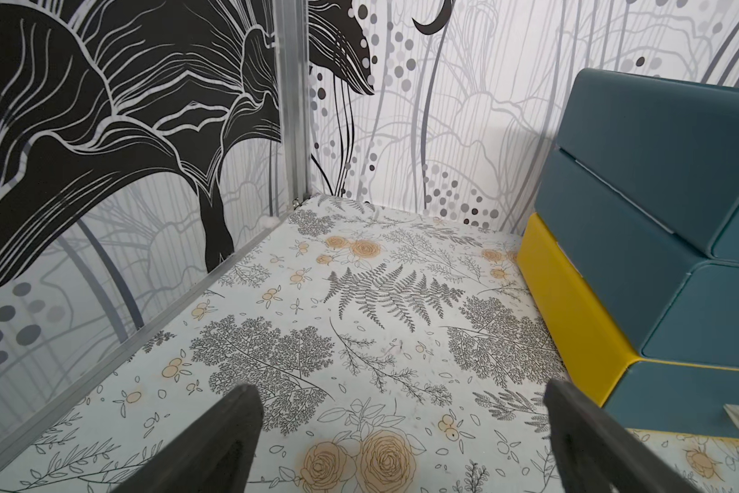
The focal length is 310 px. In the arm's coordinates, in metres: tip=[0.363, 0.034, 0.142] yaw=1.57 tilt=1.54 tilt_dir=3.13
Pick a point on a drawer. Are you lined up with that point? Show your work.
Drawer: at (735, 315)
Where the gripper would land if it went straight down: below the image
Offset right in the image ≈ 0.202 m
Offset up in the image ≈ 0.072 m
Image right, in the arm's axes = (cos(yaw), sin(yaw)) = (cos(1.57), sin(1.57)) = (0.001, 1.000)
Image up, in the arm's axes = (-sin(yaw), cos(yaw)) = (-1.000, 0.001)
Move = offset right · image right + offset up · image up = 0.202 · (0.001, 1.000) + 0.072 · (-1.000, 0.001) = (-0.072, 0.202) m
Target = tip + move = (0.363, 0.034) + (-0.072, 0.202) = (0.291, 0.236) m
Length of the move = √((-0.072)² + 0.202²) = 0.214 m
Lined up (within 0.02 m)? 0.214 ≥ 0.02, so no
